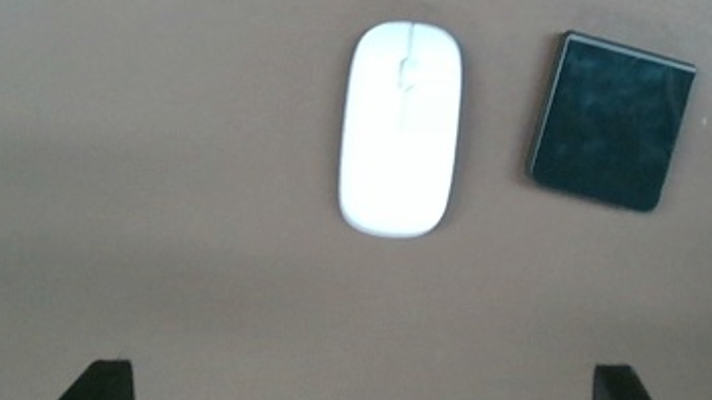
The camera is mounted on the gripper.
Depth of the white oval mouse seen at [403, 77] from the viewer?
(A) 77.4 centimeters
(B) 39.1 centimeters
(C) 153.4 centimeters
(B)
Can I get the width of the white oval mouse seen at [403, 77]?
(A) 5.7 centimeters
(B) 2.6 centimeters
(A)
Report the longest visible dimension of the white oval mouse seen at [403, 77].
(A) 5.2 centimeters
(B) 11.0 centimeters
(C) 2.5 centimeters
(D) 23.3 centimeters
(B)
